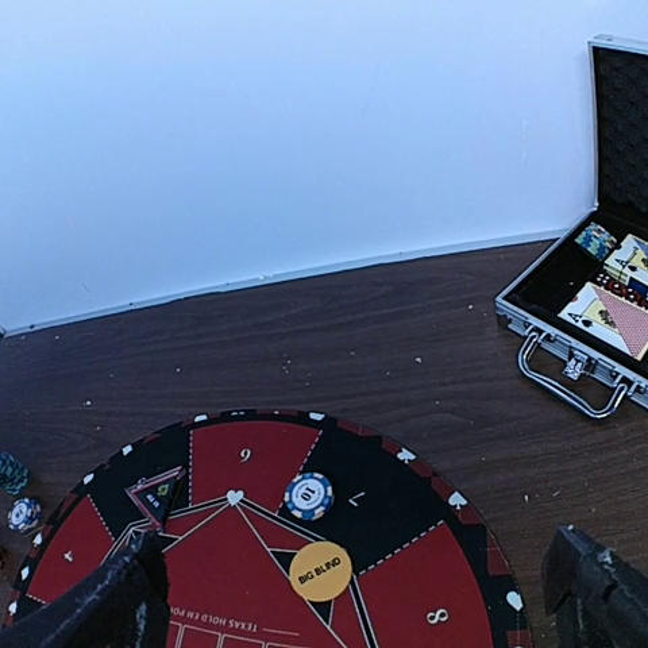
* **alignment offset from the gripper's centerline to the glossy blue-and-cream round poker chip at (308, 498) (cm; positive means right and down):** (-4, 18)
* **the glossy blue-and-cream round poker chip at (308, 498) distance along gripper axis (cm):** 20
